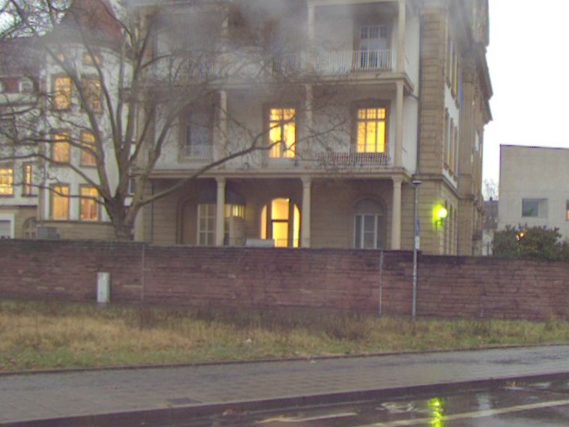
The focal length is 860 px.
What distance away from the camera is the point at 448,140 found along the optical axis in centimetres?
4681

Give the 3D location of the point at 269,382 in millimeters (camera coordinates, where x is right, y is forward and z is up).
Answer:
(-202, 11672, -2236)

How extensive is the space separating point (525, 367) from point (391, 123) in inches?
1167

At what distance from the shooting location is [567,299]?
30.5 meters

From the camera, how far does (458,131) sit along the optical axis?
52628mm

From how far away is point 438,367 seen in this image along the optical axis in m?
14.2

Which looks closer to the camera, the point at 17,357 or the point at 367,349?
the point at 17,357

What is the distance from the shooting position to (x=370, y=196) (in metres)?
44.1

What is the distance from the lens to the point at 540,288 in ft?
99.6

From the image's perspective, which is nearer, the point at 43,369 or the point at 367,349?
the point at 43,369

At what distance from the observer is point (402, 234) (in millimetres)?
40308

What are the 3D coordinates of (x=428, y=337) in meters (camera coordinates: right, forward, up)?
(3.13, 18.25, -2.57)

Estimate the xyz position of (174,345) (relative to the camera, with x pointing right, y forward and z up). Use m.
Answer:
(-1.92, 14.85, -2.21)

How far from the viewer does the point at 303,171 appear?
1643 inches

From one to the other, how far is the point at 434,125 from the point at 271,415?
3441cm

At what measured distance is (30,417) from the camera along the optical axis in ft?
28.4

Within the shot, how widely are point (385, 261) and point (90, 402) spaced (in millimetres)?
21746

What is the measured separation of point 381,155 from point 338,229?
4173 mm

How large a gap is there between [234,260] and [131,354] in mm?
18668

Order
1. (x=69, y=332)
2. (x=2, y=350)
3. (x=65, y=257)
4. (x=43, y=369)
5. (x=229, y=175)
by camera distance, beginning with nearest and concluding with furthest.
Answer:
(x=43, y=369) → (x=2, y=350) → (x=69, y=332) → (x=65, y=257) → (x=229, y=175)

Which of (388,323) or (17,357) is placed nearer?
(17,357)

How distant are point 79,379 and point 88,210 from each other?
60.5 meters

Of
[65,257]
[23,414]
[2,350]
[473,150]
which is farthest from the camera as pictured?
[473,150]
